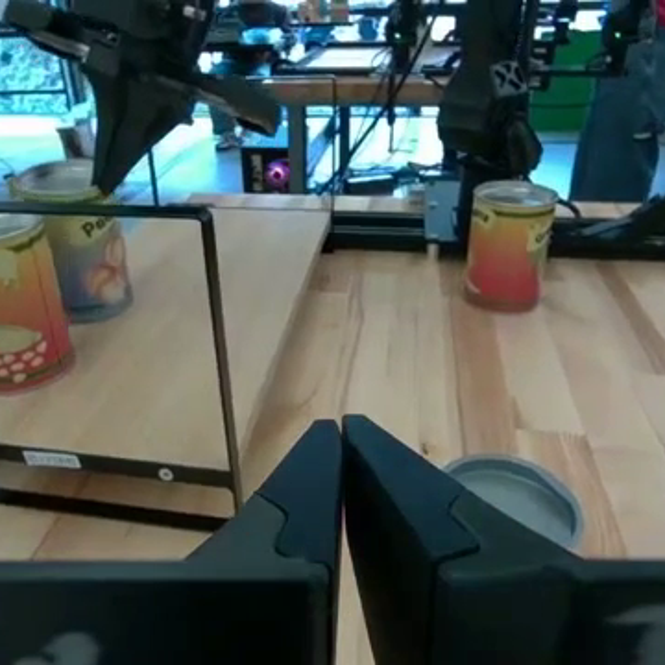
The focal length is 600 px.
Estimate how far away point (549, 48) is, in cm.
237.5
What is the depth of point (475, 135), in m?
0.578
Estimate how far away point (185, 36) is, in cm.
35.5
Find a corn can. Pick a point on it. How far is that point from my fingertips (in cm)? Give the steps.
Where the fingertips would meet: pixel (336, 443), depth ≈ 11.0 cm
Corn can: pixel (516, 204), depth ≈ 48.1 cm
Forward = object depth − fingertip depth = 48.1 − 11.0 = 37.1 cm
Right of the fingertips ≈ 18.0 cm
Down from the fingertips ≈ -12.8 cm
Total distance = √(forward² + right² + down²) = √(37.1² + 18.0² + (-12.8)²) = 43.2 cm
